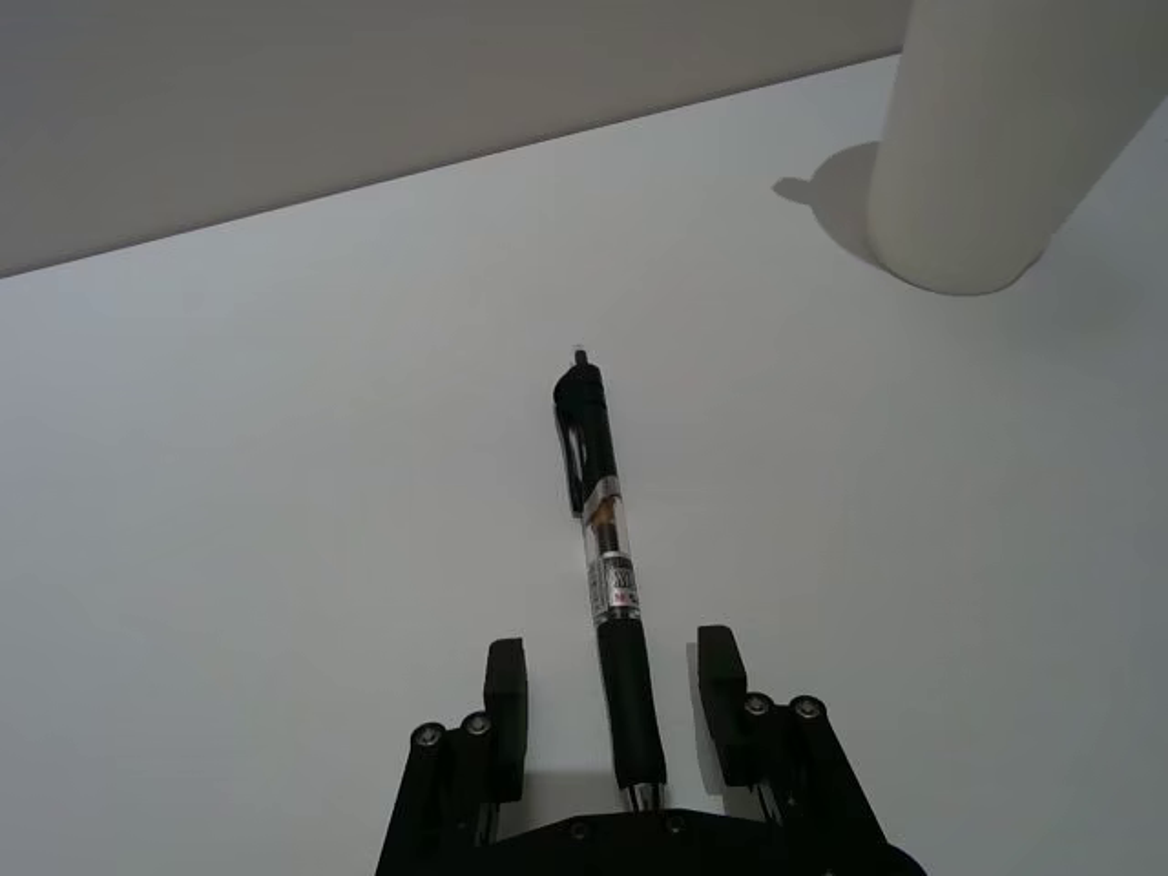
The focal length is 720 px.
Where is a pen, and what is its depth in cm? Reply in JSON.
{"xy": [581, 411], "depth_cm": 21.4}
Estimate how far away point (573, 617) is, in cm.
19.2
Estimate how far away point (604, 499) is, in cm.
19.9
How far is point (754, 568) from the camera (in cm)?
20.0
